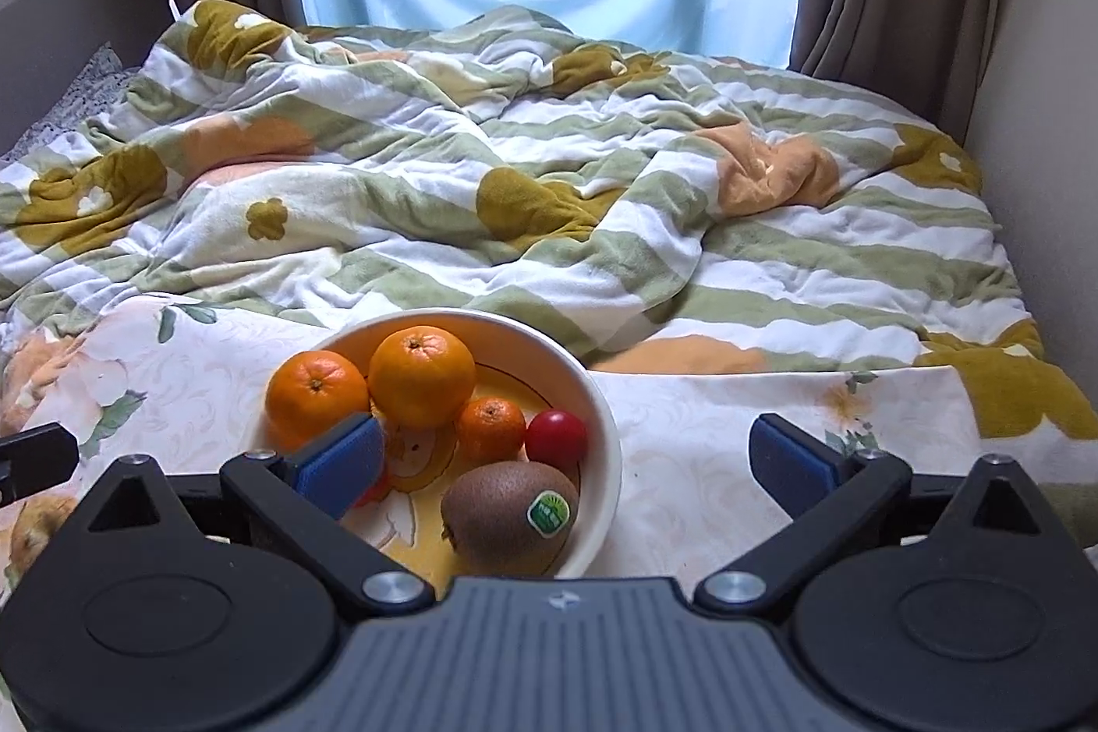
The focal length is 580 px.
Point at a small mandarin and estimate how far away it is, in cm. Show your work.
Location: (492, 429)
Edge pixels: (457, 434), (525, 430)
Size in the image = √((525 − 457)² + (434 − 430)²) = 68 px
Actual size ≈ 3.4 cm
Distance = focal length × actual size ÷ size in the image = 580 × 3.4 ÷ 68 = 29.0 cm
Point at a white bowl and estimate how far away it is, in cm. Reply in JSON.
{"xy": [608, 426], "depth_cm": 27.7}
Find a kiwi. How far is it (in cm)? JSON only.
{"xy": [511, 516], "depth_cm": 23.2}
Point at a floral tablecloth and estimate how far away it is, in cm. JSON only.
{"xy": [710, 426], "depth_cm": 31.6}
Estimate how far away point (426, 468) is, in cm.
29.0
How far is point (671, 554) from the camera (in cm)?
25.9
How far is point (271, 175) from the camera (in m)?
0.747
